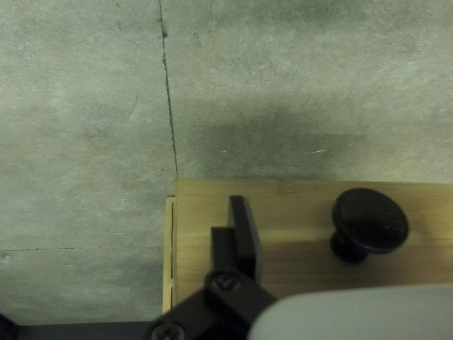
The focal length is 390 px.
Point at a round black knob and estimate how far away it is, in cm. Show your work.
Position in the image: (370, 223)
Edges: (334, 225), (408, 225)
Apparent span = 408 − 334 = 74 px
Actual span ≈ 2.9 cm
Distance = focal length × actual span / apparent span = 390 × 2.9 / 74 = 15.3 cm
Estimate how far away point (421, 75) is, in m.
0.24
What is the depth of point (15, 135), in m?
0.28
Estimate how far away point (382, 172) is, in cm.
33.2
